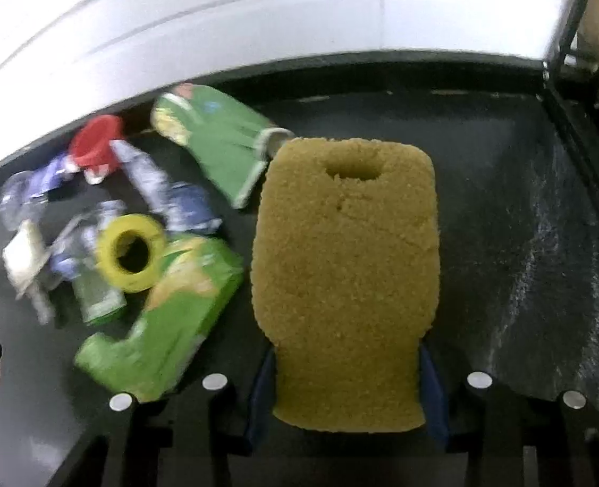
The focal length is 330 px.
Check: the surface at <299, 424> nearer than 8cm to camera? (yes/no)

no

Tell which is farther away: the surface at <551, 280> or the surface at <379, 68>.

the surface at <379, 68>

Is the camera more than 10cm away from the surface at <244, 17>? (yes/no)

yes

Depth of the surface at <190, 43> from the viewer?

about 25.2cm

